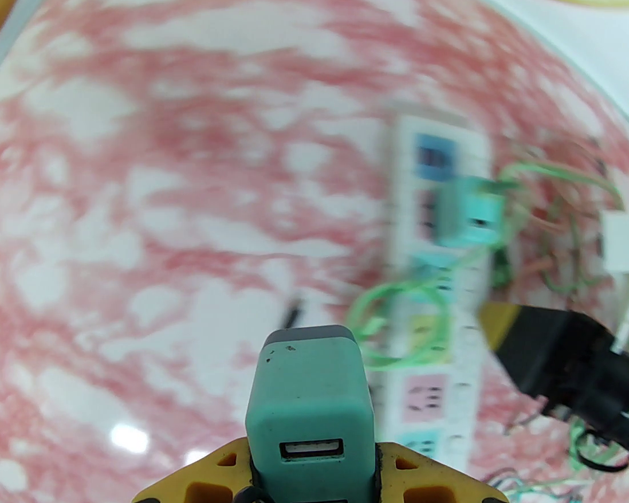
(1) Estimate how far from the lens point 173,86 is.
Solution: 0.254 m
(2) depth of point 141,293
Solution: 0.242 m
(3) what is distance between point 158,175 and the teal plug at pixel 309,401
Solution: 0.224 m
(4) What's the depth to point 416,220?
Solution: 0.251 m
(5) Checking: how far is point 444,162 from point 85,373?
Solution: 0.298 m
